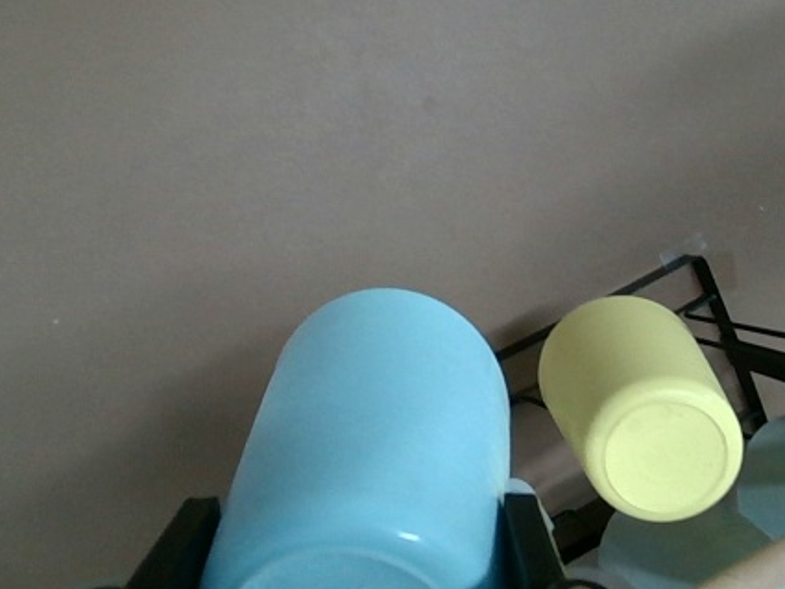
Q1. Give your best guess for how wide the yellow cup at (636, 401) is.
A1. 6.5 cm.

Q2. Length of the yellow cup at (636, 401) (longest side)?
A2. 10.5 cm.

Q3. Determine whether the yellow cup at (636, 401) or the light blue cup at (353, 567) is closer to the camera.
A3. The light blue cup.

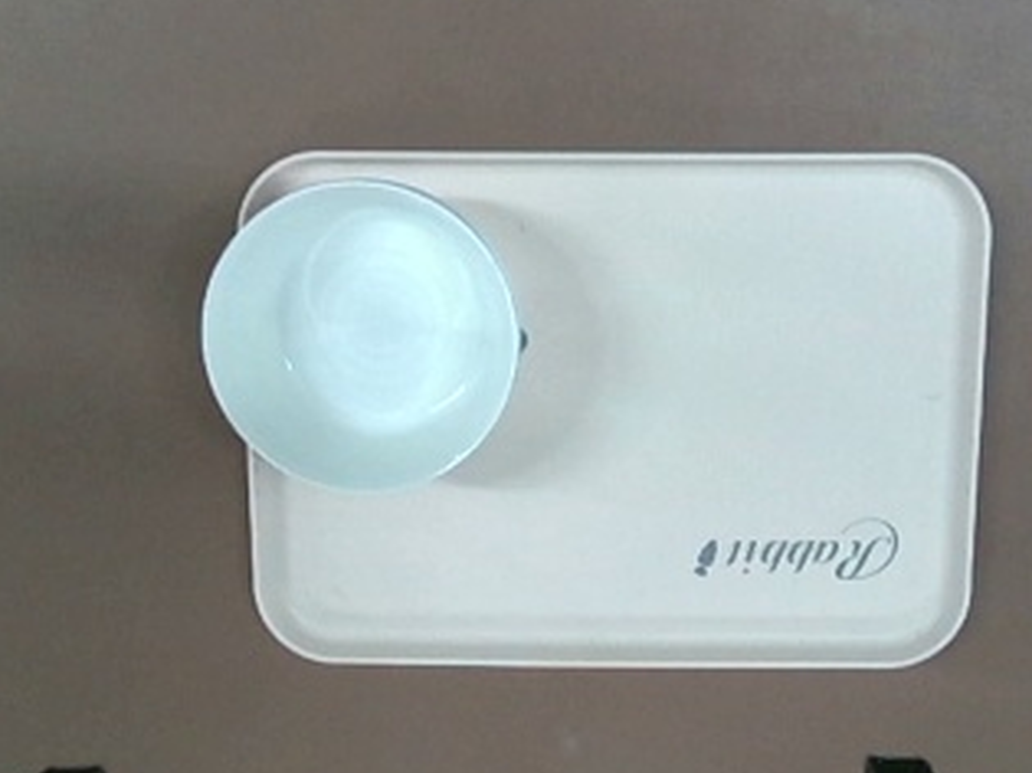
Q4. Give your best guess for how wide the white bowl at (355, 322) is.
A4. 11.8 cm.

